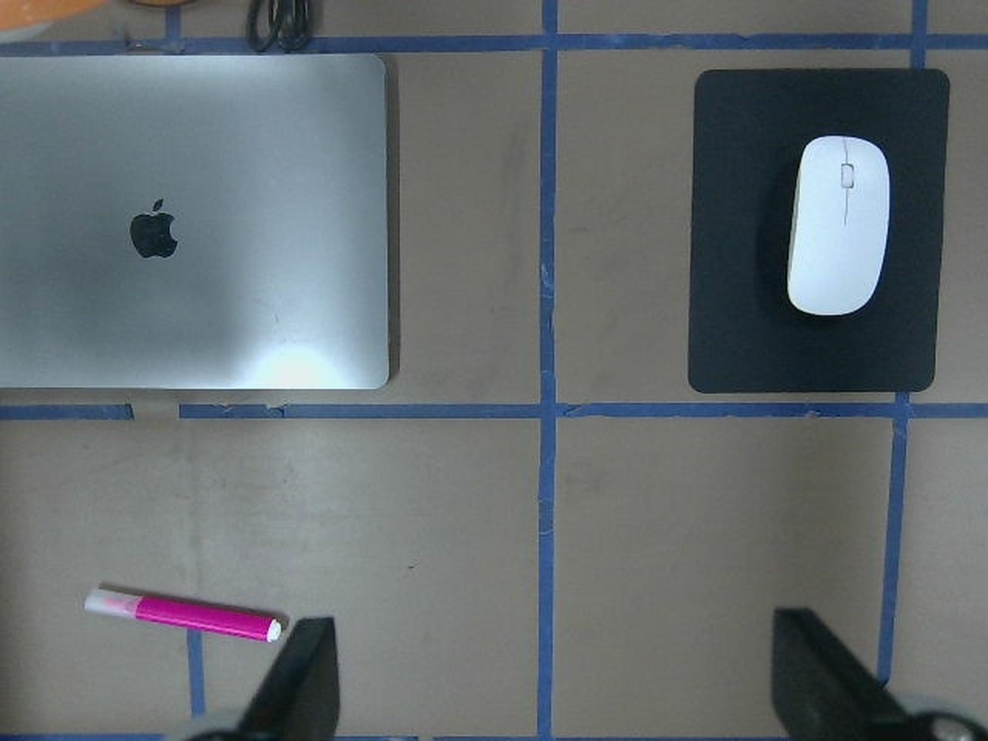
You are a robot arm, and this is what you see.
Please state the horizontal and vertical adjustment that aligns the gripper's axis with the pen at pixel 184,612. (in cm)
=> left by 22.7 and down by 14.3
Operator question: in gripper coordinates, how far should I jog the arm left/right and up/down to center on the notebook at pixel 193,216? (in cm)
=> left by 20.8 and up by 12.2
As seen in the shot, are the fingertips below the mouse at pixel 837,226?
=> yes
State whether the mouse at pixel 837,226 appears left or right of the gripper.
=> right
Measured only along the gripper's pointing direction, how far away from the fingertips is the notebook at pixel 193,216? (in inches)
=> 12.4
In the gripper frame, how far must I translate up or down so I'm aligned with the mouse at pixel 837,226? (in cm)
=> up by 11.4
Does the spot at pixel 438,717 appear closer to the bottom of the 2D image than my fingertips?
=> yes
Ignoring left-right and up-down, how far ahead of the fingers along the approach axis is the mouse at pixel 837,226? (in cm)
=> 29.4
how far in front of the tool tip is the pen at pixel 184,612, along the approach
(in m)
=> 0.316
